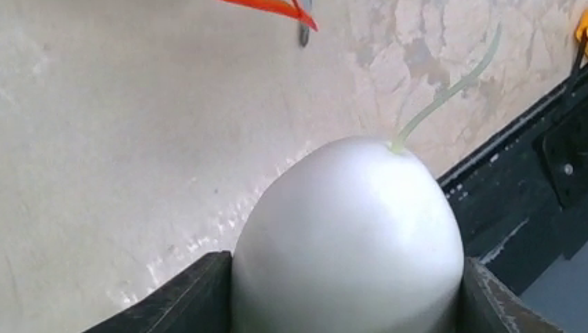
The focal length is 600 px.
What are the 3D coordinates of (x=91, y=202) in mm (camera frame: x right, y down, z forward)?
(-101, 18, 318)

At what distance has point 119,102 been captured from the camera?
323mm

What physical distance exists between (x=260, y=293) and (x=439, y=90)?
0.334 m

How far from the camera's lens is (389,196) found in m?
0.115

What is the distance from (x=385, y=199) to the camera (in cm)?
11.5

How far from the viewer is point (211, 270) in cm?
13.0

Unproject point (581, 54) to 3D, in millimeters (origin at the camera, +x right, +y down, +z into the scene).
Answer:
(254, -99, 496)

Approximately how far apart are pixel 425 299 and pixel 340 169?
0.031m

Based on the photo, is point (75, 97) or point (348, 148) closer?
point (348, 148)

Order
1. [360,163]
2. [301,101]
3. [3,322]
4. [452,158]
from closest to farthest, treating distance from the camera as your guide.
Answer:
[360,163]
[3,322]
[301,101]
[452,158]

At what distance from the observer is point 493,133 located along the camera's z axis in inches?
17.90

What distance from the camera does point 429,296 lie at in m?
0.118

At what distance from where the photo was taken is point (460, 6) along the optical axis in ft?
1.427

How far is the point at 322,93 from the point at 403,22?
0.084 meters

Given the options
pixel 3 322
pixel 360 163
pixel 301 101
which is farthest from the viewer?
pixel 301 101

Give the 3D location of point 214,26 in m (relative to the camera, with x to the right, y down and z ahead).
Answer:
(-0.043, -0.079, 0.346)

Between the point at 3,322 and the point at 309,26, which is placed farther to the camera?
the point at 309,26

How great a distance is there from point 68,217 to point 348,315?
23.1 cm

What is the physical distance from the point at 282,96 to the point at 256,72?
0.071ft

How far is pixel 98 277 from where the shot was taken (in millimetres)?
320

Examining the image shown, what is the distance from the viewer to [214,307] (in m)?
0.124

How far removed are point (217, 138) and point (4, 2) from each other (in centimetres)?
12.1

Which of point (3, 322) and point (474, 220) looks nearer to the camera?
point (3, 322)
